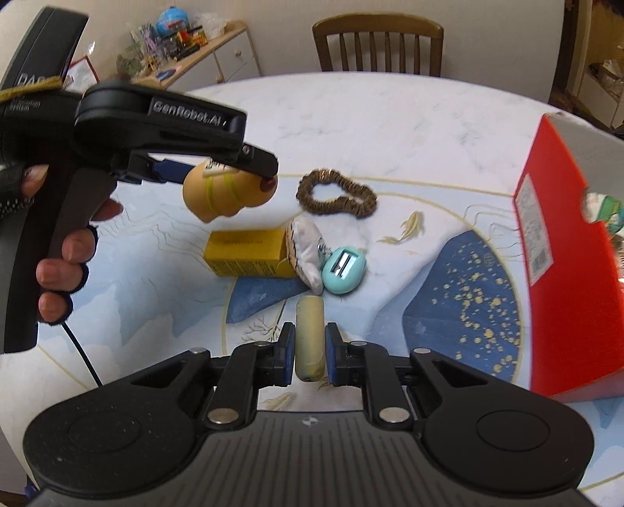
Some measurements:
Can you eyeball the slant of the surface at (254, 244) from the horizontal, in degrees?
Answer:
3
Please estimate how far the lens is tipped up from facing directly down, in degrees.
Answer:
35
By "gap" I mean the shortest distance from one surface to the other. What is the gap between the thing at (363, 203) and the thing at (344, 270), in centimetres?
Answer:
4.8
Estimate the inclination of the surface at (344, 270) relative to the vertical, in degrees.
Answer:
81
